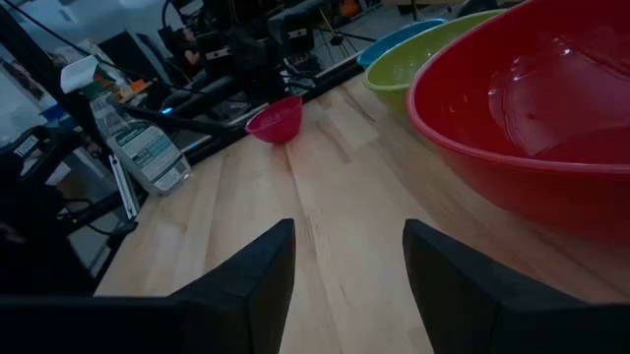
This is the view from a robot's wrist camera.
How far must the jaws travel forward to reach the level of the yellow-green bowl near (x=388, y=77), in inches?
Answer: 14.9 in.
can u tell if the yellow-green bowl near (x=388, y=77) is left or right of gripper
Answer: Right.
